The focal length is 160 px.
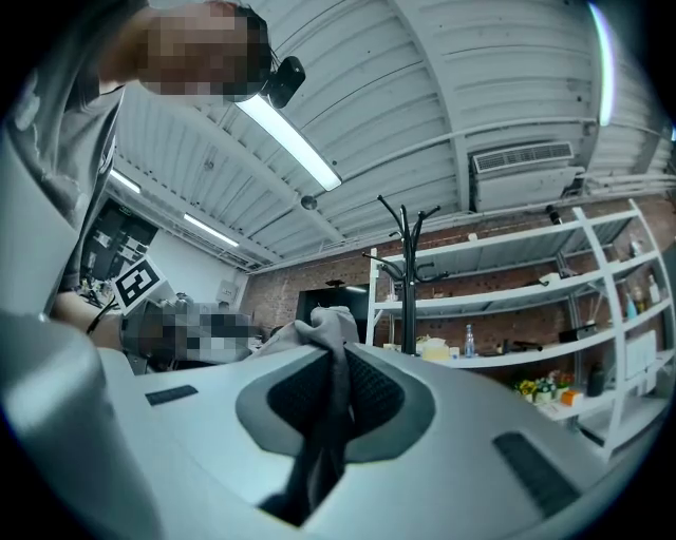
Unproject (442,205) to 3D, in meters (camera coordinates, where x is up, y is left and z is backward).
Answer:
(0.865, -1.414, -1.895)

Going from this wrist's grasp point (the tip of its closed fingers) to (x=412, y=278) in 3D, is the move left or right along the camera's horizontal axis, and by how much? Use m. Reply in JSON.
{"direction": "right", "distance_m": 0.268}

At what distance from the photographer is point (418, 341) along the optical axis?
122.1cm

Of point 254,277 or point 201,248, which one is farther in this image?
point 254,277

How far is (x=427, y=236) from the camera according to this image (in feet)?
6.331

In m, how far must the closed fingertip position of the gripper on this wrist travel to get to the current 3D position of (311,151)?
1.552

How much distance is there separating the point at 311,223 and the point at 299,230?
55.2 centimetres

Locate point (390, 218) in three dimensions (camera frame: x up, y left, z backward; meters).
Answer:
(0.760, -0.789, -2.349)

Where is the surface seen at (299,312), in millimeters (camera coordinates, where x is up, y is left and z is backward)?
(-620, 548, -2122)

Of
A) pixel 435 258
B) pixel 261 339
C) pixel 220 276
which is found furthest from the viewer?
pixel 220 276

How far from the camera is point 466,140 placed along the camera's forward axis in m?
1.057

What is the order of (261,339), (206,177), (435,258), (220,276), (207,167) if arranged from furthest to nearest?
(220,276) → (261,339) → (206,177) → (207,167) → (435,258)

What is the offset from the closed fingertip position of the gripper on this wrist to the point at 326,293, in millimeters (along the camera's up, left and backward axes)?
(-271, 147, -1864)

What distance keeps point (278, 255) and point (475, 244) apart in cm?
406.2

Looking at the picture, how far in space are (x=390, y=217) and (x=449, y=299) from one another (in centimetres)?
168.8

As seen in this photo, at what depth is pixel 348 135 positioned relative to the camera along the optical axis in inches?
52.43

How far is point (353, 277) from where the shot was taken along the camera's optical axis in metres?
2.366

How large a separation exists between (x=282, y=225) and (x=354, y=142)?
196.7 centimetres

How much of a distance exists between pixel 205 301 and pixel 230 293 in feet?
2.590

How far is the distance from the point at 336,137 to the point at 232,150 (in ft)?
3.873

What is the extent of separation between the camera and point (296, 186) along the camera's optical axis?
200.1 centimetres

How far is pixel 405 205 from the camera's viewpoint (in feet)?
6.728

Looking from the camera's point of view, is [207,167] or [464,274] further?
[207,167]

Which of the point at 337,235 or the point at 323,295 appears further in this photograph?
the point at 337,235

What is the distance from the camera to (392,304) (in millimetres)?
1208

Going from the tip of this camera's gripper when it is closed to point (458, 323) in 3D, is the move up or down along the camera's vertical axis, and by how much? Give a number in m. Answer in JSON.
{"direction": "down", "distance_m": 0.500}

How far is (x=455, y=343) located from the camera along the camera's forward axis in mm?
1274
